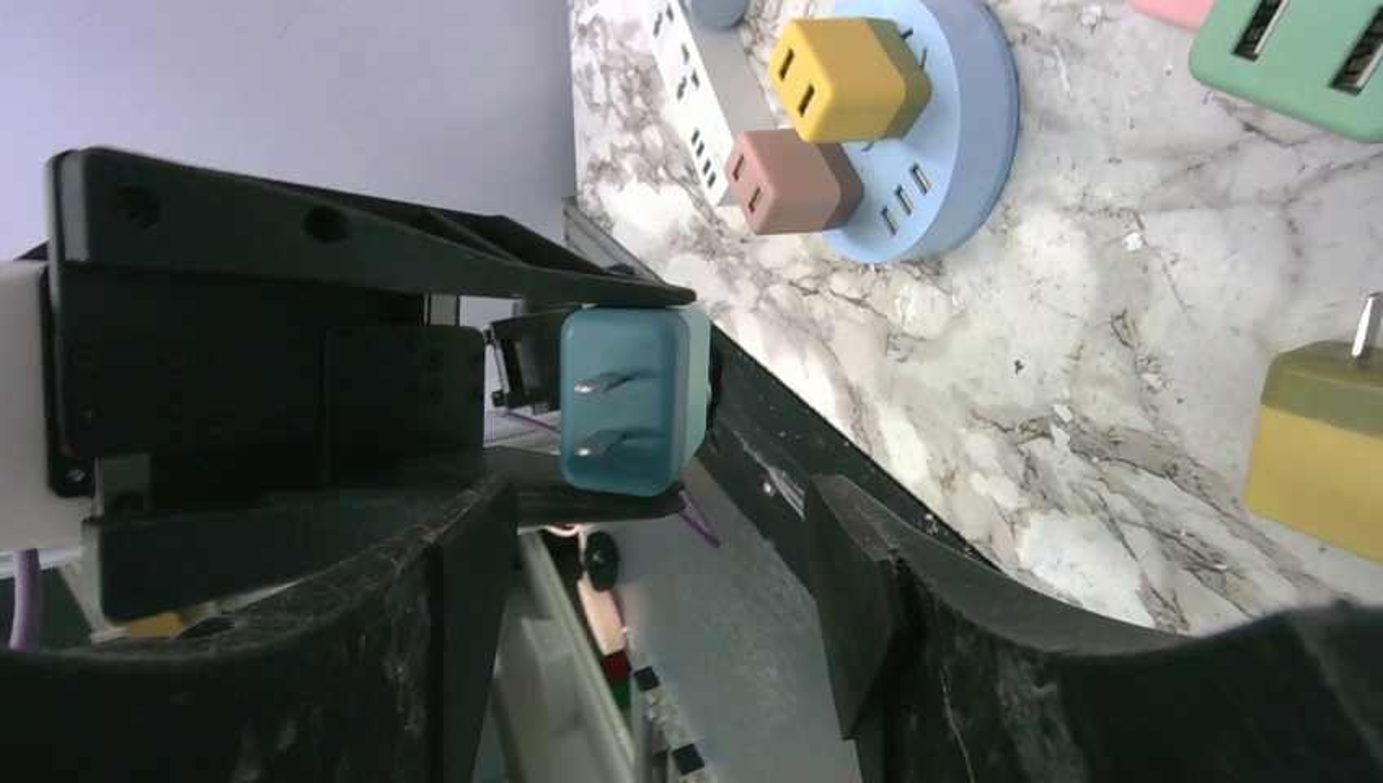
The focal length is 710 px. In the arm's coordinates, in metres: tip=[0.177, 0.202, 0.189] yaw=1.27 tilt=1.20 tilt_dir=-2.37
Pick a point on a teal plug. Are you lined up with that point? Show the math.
Teal plug: pixel (636, 351)
Where the gripper would land if lowered straight down: (1196, 358)
Gap right in the image ≈ -0.015 m
Gap up in the image ≈ 0.025 m
Image right, in the arm's axes = (cos(yaw), sin(yaw)) = (cos(1.27), sin(1.27)) = (0.296, 0.955)
Image up, in the arm's axes = (-sin(yaw), cos(yaw)) = (-0.955, 0.296)
Move = gap right × image right + gap up × image up = -0.015 × (0.296, 0.955) + 0.025 × (-0.955, 0.296) = (-0.028, -0.007) m
Goal = tip + move = (0.177, 0.202) + (-0.028, -0.007) = (0.149, 0.195) m
Distance to move = √((-0.028)² + (-0.007)²) = 0.029 m
Lined up (within 0.02 m)? 0.029 ≥ 0.02, so no
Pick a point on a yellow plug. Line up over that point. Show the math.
Yellow plug: pixel (852, 85)
Where the gripper would land if lowered straight down: (1196, 358)
Gap right in the image ≈ -0.096 m
Gap up in the image ≈ 0.077 m
Image right, in the arm's axes = (cos(yaw), sin(yaw)) = (cos(1.27), sin(1.27)) = (0.296, 0.955)
Image up, in the arm's axes = (-sin(yaw), cos(yaw)) = (-0.955, 0.296)
Move = gap right × image right + gap up × image up = -0.096 × (0.296, 0.955) + 0.077 × (-0.955, 0.296) = (-0.102, -0.069) m
Goal = tip + move = (0.177, 0.202) + (-0.102, -0.069) = (0.075, 0.133) m
Distance to move = √((-0.102)² + (-0.069)²) = 0.123 m
Lined up before the move (within 0.02 m)? 0.123 ≥ 0.02, so no
